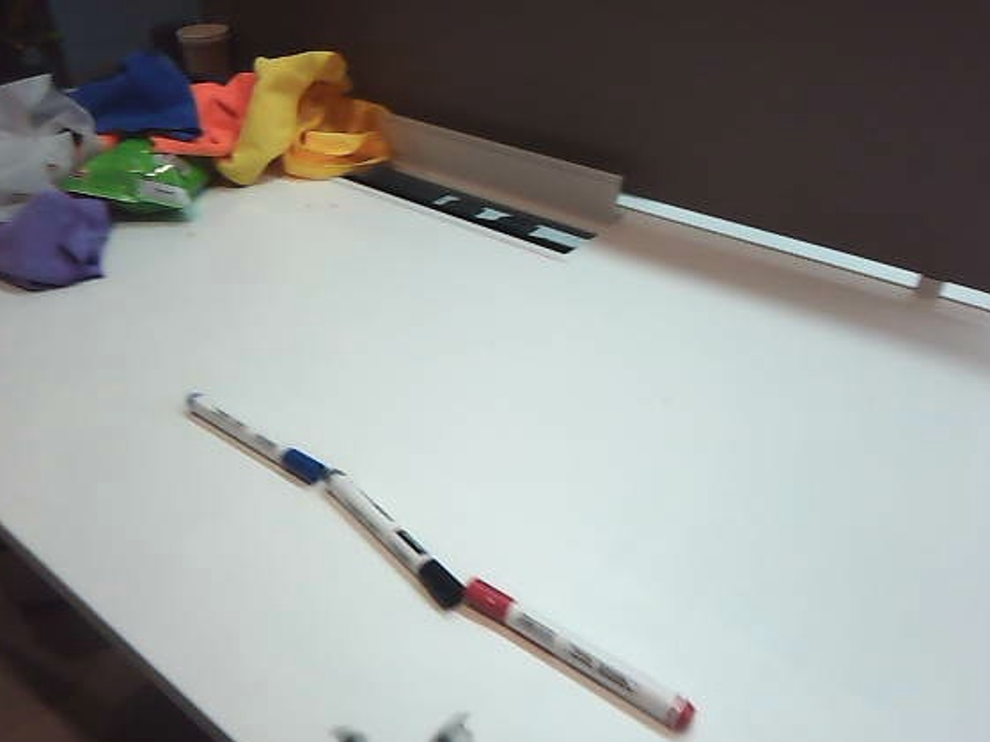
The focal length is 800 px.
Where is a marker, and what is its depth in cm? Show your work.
Position in the image: (653, 700)
Edges: (466, 589), (690, 720)
Span in pixels = √((690 - 466)² + (720 - 589)²) = 259 px
True span ≈ 14.0 cm
Depth = focal length · true span / span in pixels = 800 · 14.0 / 259 = 43.2 cm
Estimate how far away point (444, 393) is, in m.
0.653
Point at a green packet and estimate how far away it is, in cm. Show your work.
Position in the image: (137, 178)
Edges: (125, 208), (147, 140)
Span in pixels = √((147 - 125)² + (208 - 140)²) = 71 px
True span ≈ 8.6 cm
Depth = focal length · true span / span in pixels = 800 · 8.6 / 71 = 96.9 cm
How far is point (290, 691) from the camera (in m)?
0.435
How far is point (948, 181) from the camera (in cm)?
69.5
